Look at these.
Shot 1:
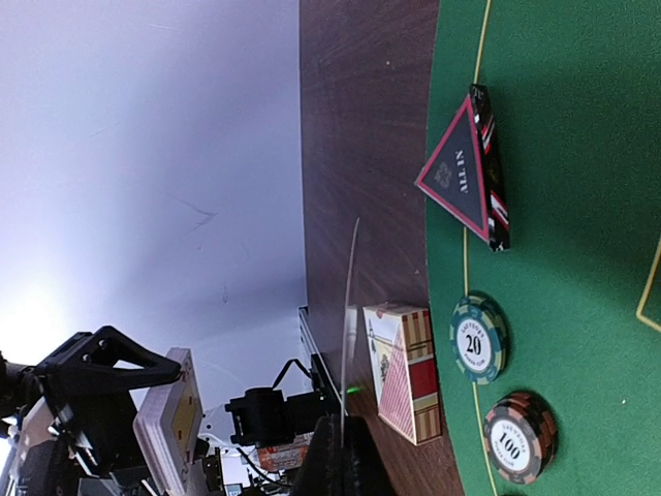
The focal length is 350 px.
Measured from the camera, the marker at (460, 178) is 0.143 m away.
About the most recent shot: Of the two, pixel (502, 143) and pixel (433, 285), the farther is pixel (433, 285).
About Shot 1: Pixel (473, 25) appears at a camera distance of 0.125 m.
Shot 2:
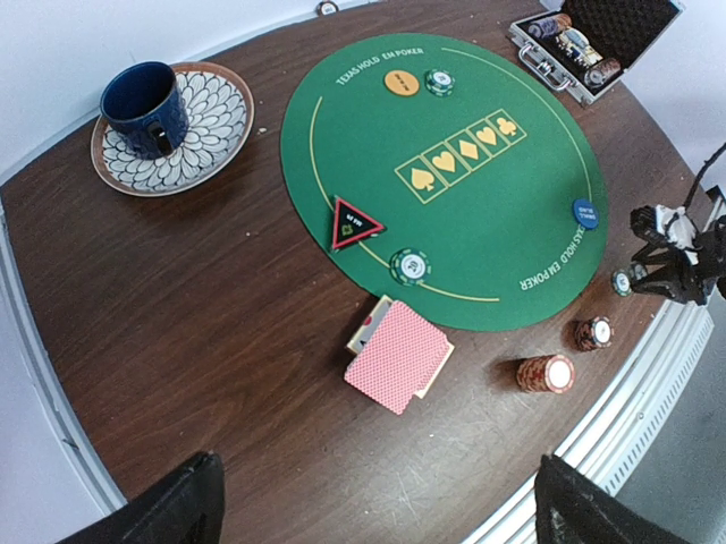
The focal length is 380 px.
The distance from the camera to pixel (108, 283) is 0.350 m.
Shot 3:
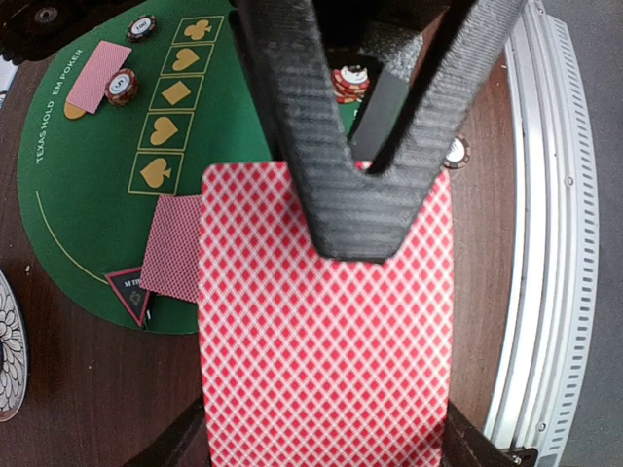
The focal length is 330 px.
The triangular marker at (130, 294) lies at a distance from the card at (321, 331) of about 0.259 m.
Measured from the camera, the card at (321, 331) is 0.075 m away.
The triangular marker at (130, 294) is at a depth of 0.265 m.
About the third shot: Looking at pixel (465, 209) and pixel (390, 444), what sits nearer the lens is pixel (390, 444).
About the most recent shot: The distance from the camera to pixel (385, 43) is 0.096 m.
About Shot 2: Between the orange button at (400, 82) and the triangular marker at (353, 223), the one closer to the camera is the triangular marker.
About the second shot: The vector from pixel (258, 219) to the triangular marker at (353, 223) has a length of 0.105 m.
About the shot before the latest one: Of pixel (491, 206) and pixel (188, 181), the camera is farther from pixel (491, 206).
